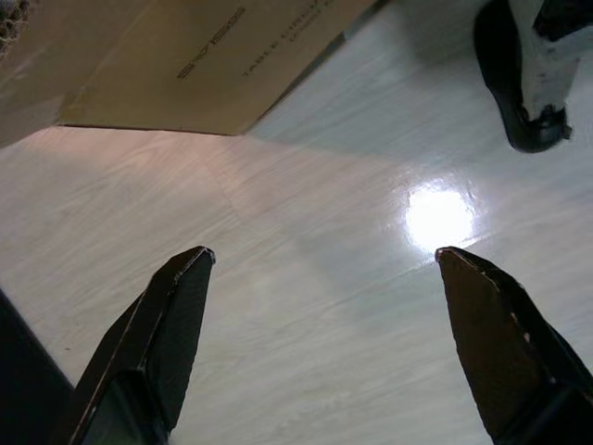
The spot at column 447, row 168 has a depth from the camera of 47.0 centimeters.
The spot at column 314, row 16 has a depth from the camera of 29.5 centimeters.
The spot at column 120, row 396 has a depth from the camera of 6.4 centimeters.
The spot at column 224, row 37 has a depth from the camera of 22.9 centimeters.
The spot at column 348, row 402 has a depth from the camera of 53.7 centimeters.
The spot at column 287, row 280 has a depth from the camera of 51.8 centimeters.
